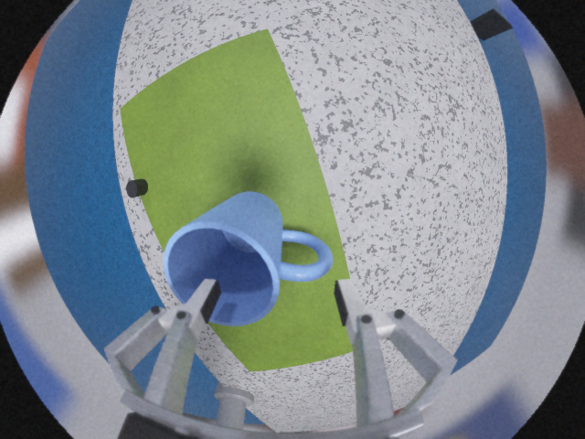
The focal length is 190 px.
- pixel column 272, row 42 observed depth: 13.7 cm
- nearer of the cap at column 136, row 187 and pixel column 469, row 268: the cap at column 136, row 187
- measured depth of pixel column 340, row 233: 19.5 cm
- Euclidean distance the mug at column 239, row 258 to the cap at column 136, row 187: 13.5 cm
- Euclidean pixel column 272, row 42–pixel column 371, row 20: 12.8 cm
